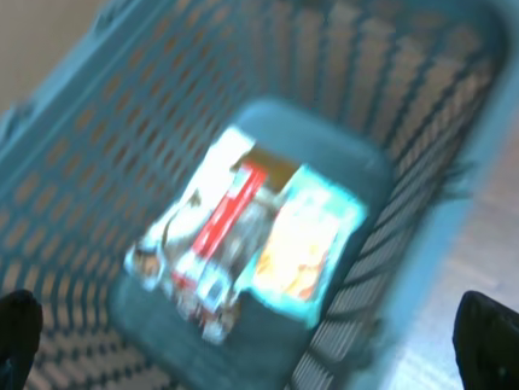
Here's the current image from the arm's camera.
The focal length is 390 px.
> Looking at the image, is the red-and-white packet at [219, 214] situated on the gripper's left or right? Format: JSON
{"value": "left"}
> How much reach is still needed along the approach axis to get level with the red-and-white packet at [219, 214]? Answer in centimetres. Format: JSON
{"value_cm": 31.8}
